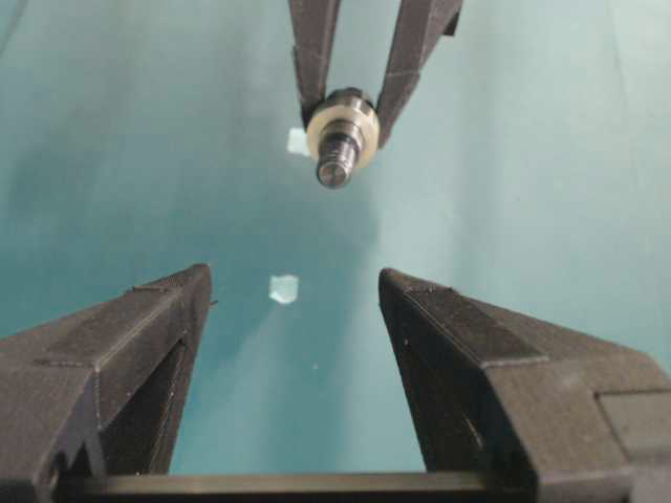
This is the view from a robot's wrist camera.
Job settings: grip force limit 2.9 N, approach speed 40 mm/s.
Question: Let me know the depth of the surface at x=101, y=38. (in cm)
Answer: About 25.6cm

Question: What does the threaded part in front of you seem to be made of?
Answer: It seems to be made of metal.

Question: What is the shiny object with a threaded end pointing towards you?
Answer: A bolt or screw

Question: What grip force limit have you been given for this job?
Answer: The grip force limit is 2.9 N.

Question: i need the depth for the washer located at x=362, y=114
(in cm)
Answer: About 16.1cm

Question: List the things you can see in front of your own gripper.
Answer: Another gripper's dark fingers, a bolt with a washer, a blue-green surface, small pale squares

